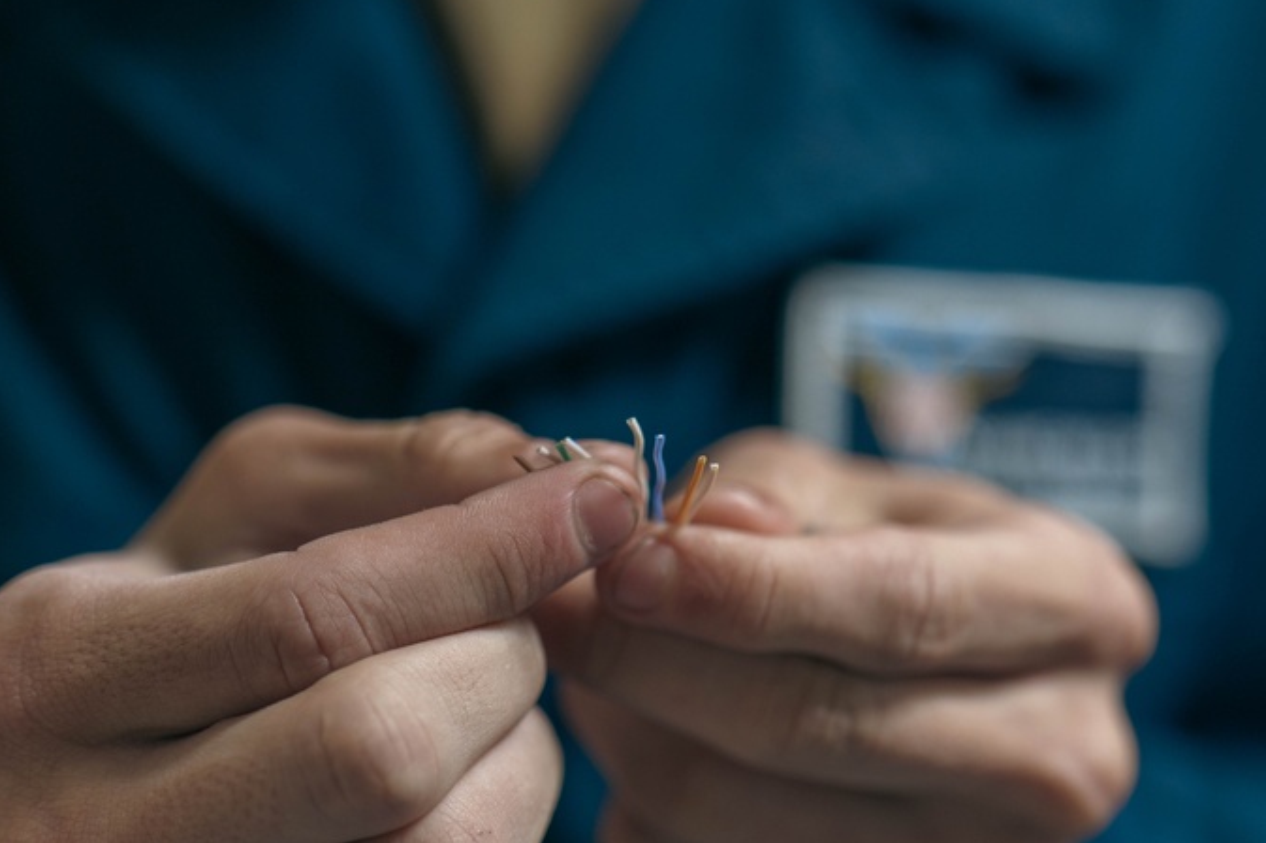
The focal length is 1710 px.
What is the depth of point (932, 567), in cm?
24.7
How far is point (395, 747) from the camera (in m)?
0.204
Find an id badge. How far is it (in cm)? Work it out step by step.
Pixel: (1016, 388)
Edge pixels: (787, 328), (1204, 437)
Apparent size = sqrt((1204 - 787)**2 + (437 - 328)**2) = 431 px
True size ~ 8.8 cm
Depth = focal length * true size / apparent size = 1710 * 8.8 / 431 = 34.9 cm
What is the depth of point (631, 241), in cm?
31.7
